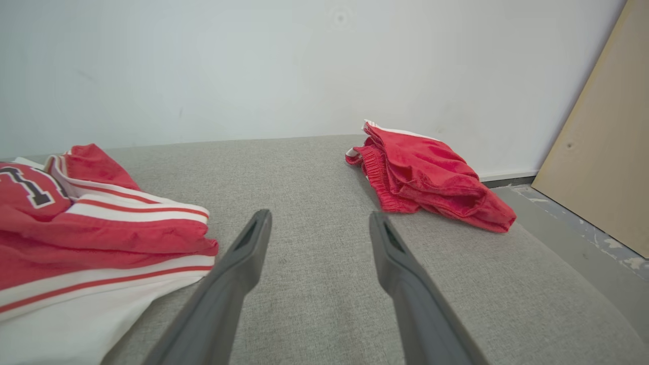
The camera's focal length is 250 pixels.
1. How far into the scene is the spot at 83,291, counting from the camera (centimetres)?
14.8
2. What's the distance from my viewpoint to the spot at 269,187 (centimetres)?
28.9
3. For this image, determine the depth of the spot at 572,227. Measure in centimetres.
79.9
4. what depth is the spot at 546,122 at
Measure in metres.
0.853
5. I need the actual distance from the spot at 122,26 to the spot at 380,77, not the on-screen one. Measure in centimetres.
56.4
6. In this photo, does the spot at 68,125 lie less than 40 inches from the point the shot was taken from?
Yes
